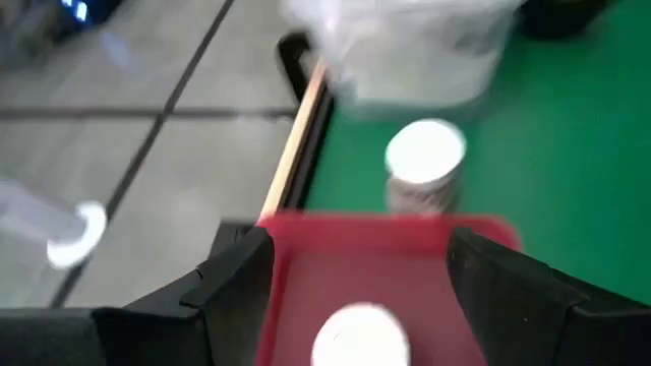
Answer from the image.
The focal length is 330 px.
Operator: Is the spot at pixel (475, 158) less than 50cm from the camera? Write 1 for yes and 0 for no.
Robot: 1
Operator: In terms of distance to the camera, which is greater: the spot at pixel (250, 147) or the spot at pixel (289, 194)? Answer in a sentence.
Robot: Comparing the spot at pixel (250, 147) with the spot at pixel (289, 194), the object at greater depth is the spot at pixel (250, 147).
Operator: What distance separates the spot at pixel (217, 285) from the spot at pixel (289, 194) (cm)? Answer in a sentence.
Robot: The segment joining the spot at pixel (217, 285) and the spot at pixel (289, 194) has a length of 26.3cm.
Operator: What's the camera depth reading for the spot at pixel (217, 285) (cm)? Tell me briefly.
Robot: The depth of the spot at pixel (217, 285) is 6.6cm.
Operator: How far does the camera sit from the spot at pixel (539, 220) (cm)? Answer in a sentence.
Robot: From the lens, the spot at pixel (539, 220) is about 27.3cm away.
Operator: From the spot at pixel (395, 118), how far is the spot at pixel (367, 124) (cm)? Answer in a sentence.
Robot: In the real scene, the spot at pixel (395, 118) and the spot at pixel (367, 124) are separated by 3.2cm, point to point.
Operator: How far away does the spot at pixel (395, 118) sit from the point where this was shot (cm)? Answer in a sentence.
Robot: The distance from the camera to the spot at pixel (395, 118) is 35.2cm.
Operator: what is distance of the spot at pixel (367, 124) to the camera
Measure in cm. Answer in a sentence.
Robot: By my estimate, the spot at pixel (367, 124) is 36.7cm from the camera.
